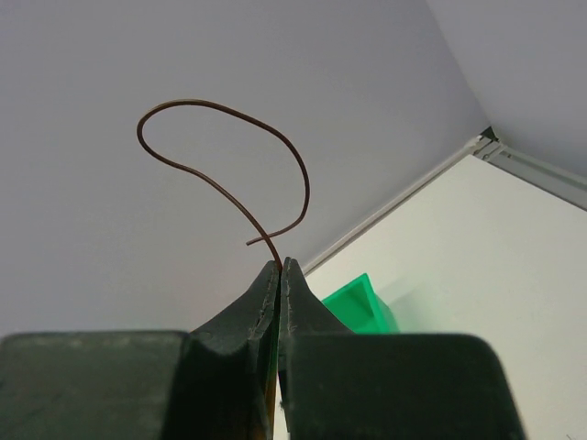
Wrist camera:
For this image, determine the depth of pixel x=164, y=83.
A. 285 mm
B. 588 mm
B
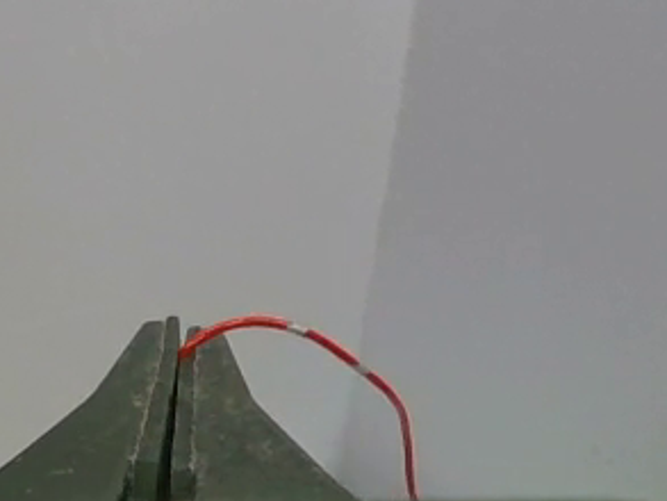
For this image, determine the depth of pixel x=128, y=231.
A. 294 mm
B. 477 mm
B
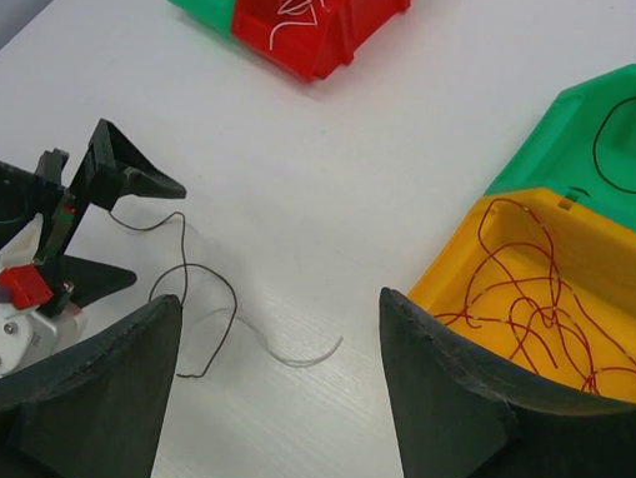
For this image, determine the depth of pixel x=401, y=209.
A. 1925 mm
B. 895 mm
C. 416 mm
C
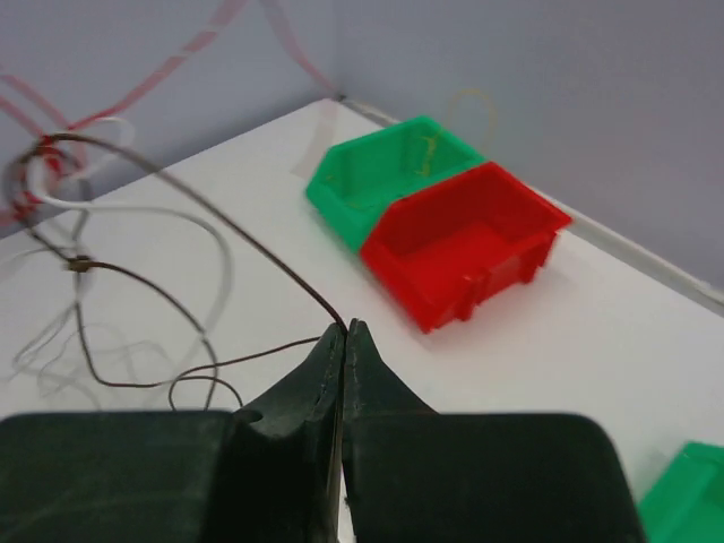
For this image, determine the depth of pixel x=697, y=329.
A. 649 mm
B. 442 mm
B
